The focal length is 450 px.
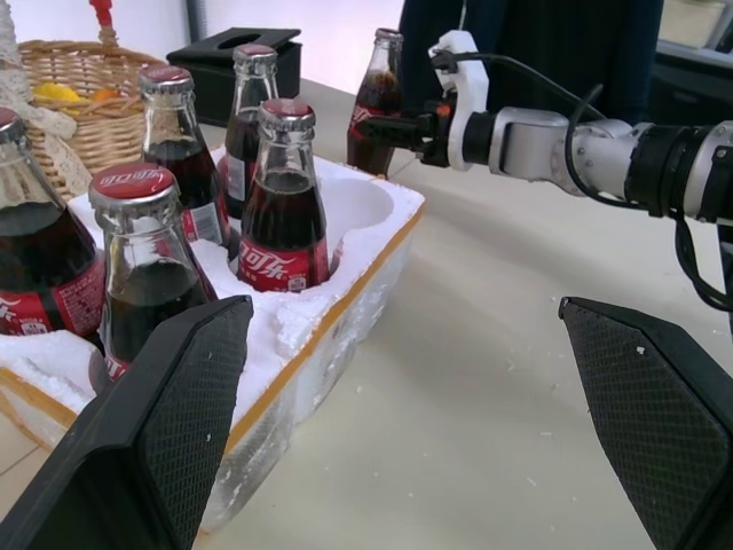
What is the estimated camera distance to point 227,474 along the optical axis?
0.693 ft

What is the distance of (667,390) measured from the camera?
0.068 m

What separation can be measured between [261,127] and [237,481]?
179mm

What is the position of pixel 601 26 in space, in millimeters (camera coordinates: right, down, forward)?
(385, -399, 724)

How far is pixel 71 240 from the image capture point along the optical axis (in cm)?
21.4

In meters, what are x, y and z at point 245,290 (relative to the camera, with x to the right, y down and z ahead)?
(-0.067, 0.009, 0.258)

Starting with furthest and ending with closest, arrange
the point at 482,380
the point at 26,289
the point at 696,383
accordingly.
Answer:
the point at 482,380 > the point at 26,289 > the point at 696,383

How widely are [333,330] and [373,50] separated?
0.311 metres

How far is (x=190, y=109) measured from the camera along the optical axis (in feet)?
0.850

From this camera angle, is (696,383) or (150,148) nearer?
(696,383)

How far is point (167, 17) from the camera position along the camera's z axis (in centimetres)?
91.7

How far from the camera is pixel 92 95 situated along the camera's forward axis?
1.730ft

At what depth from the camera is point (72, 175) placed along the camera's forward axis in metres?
0.421

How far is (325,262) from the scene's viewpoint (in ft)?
0.916

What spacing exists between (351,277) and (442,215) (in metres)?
0.279

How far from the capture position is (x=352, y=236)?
0.304m

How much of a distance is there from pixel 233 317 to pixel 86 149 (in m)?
0.413

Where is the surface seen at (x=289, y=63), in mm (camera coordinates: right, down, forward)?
(-115, -329, 706)

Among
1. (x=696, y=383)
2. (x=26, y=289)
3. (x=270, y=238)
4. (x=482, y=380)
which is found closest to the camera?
(x=696, y=383)

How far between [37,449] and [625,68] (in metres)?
0.912

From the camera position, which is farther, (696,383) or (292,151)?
(292,151)

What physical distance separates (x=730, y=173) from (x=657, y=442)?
0.311 m

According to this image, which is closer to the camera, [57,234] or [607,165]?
[57,234]
